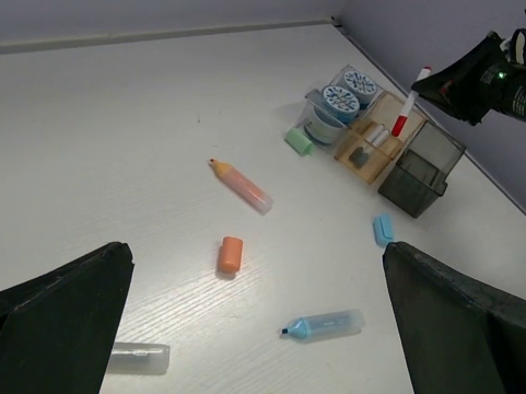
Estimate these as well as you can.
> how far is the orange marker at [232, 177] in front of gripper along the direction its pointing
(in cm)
29.7 cm
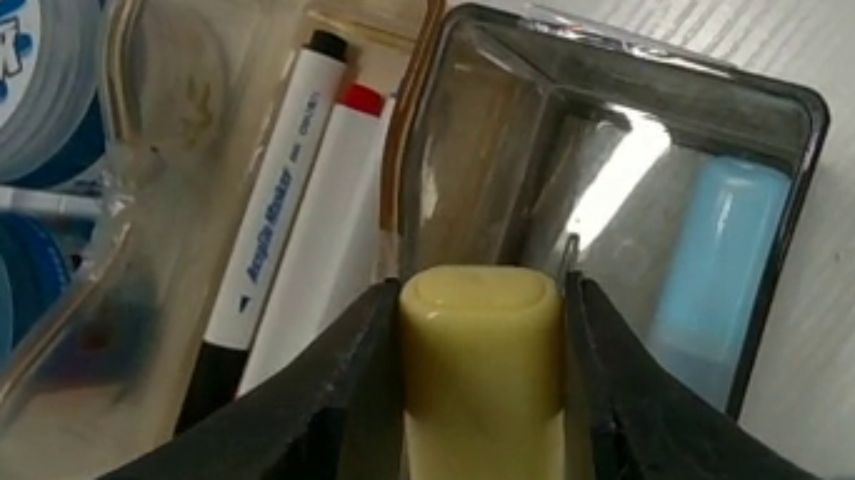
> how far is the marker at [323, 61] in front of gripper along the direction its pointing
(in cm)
11.9 cm
